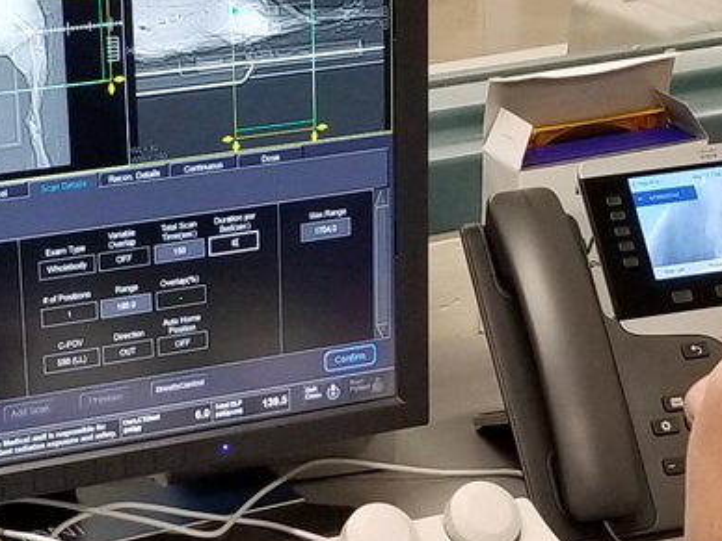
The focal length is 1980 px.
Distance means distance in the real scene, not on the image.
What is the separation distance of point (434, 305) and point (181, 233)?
16.5 inches

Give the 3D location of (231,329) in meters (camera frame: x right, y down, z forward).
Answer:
(-0.08, 0.04, 1.27)

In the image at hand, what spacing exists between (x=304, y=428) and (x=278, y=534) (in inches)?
3.3

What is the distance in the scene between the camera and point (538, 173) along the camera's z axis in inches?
55.7

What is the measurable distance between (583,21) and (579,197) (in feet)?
1.43

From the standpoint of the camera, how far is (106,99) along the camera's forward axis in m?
1.19

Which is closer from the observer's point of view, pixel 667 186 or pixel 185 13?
pixel 185 13

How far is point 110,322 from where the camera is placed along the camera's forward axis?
1233mm

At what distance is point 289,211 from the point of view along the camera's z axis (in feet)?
4.15

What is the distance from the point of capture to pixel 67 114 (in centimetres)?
119

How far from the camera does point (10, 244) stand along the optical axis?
1195 mm

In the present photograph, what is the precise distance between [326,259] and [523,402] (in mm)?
179

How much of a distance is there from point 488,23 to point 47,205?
76 cm

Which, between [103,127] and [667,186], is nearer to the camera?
[103,127]

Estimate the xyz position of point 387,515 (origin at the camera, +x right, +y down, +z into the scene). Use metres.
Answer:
(0.02, 0.15, 1.19)

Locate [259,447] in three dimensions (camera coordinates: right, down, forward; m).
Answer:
(-0.07, 0.12, 1.29)

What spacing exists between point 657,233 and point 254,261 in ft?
1.05

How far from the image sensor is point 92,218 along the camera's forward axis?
3.97ft

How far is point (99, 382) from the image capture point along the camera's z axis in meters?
1.24

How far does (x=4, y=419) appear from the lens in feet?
4.02
